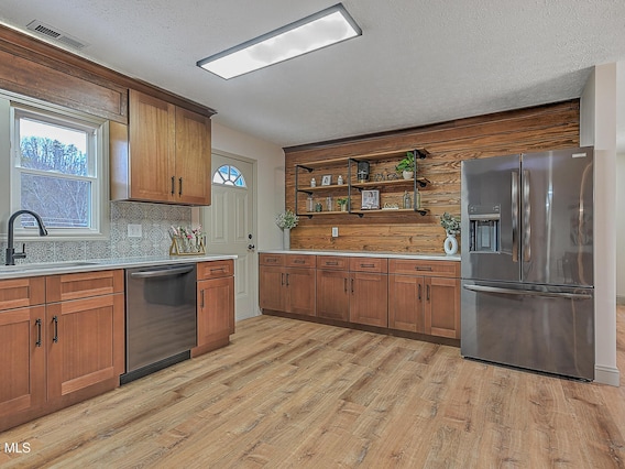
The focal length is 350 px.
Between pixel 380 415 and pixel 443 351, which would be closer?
pixel 380 415

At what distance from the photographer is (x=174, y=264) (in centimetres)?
302

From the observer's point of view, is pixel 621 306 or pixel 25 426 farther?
pixel 621 306

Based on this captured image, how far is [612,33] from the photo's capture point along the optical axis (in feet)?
7.26

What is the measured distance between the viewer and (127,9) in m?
2.09

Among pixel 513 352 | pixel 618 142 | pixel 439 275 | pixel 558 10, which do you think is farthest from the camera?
pixel 618 142

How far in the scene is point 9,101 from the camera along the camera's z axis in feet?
8.42

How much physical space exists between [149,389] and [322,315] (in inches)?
86.3

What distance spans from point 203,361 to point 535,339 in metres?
2.83

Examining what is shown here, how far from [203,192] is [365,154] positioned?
211cm

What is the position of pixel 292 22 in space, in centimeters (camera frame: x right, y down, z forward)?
(-12, -131, 219)

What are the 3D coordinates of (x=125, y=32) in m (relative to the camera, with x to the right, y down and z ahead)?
(-1.20, -1.31, 2.33)

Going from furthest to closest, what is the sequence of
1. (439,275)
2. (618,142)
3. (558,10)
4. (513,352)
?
(618,142)
(439,275)
(513,352)
(558,10)

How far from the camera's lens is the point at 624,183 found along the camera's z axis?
207 inches

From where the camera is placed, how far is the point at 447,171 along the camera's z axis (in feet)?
13.6

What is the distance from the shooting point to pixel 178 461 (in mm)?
1787

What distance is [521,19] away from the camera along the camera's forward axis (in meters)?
2.10

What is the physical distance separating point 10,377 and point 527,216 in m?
3.71

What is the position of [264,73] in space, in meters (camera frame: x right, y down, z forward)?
(-0.39, -1.32, 2.89)

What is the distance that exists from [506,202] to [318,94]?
1.95m

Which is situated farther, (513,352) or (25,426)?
(513,352)

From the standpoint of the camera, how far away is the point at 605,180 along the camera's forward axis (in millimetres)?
2620

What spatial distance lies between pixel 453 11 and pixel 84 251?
3.23 meters
